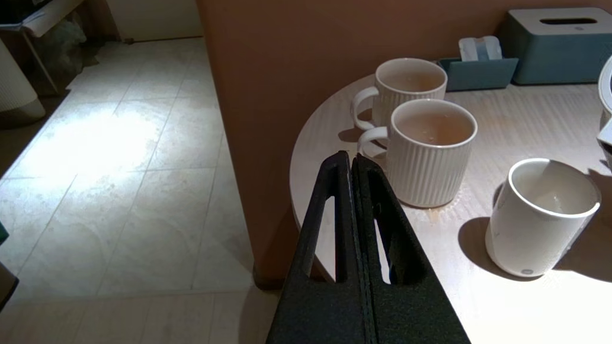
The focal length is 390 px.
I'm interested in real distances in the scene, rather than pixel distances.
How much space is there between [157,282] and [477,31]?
1.14 m

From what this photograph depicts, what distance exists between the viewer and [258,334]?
1.10 meters

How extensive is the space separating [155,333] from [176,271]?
209 mm

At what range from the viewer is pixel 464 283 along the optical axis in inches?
15.00

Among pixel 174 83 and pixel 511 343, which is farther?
pixel 174 83

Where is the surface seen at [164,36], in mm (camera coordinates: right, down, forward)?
(-959, -920, 2646)

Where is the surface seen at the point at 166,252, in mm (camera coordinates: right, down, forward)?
(-478, 277, 1321)

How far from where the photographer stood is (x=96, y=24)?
2560 mm

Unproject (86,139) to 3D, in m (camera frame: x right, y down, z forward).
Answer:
(-1.027, -0.152, 1.820)

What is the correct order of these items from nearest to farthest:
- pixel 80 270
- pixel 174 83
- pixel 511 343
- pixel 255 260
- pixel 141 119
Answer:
pixel 511 343 < pixel 255 260 < pixel 80 270 < pixel 141 119 < pixel 174 83

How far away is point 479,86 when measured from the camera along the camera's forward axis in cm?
65.1

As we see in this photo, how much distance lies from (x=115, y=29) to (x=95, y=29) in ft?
0.40

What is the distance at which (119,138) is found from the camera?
182.0 cm

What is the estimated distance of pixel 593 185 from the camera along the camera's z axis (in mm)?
335

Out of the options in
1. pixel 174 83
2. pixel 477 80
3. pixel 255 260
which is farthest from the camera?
pixel 174 83

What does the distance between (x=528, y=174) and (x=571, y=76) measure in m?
0.40

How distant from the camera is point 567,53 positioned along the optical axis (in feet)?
2.02

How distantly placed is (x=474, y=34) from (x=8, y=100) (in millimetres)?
2022

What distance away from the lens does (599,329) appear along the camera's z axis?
0.34 meters

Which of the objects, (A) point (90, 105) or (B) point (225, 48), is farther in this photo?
(A) point (90, 105)

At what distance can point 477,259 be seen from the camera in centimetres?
40.1

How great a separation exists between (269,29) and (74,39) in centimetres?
206.4
